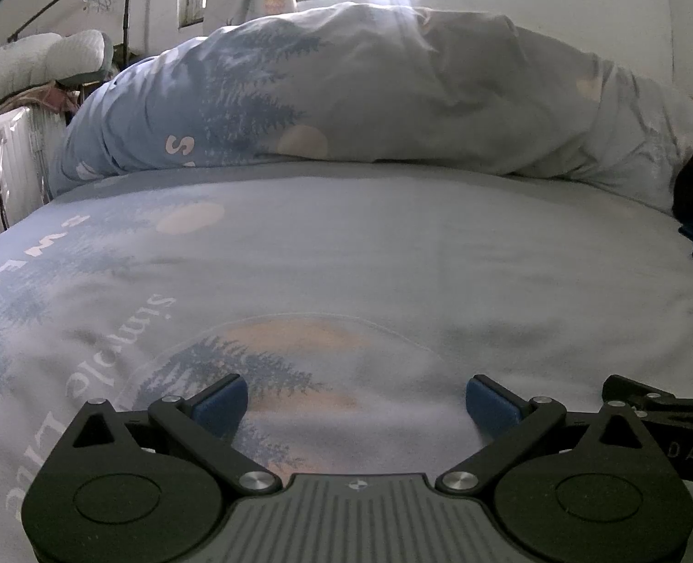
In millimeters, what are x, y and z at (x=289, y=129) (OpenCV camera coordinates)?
(-86, -228, 476)

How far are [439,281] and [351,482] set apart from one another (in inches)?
7.25

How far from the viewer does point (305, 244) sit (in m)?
0.276

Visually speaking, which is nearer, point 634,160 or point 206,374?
point 206,374

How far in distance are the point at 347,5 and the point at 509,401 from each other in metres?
0.643

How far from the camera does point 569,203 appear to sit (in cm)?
39.9

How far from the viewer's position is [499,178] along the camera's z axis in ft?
1.507

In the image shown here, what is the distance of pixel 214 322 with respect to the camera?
19.4 centimetres

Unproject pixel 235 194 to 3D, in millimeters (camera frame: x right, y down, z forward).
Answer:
(-134, -105, 392)

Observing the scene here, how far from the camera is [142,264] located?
257 mm

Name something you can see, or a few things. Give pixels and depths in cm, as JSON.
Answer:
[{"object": "bedsheet", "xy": [394, 261], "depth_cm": 25.2}]

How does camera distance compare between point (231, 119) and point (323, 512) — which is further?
point (231, 119)

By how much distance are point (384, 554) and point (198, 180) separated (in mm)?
514

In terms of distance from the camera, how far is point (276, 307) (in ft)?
0.676

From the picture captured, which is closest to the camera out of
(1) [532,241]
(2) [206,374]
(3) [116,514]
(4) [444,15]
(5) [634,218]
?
(3) [116,514]

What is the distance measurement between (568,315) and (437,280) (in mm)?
95

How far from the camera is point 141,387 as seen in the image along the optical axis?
5.81 inches

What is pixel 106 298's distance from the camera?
0.214m
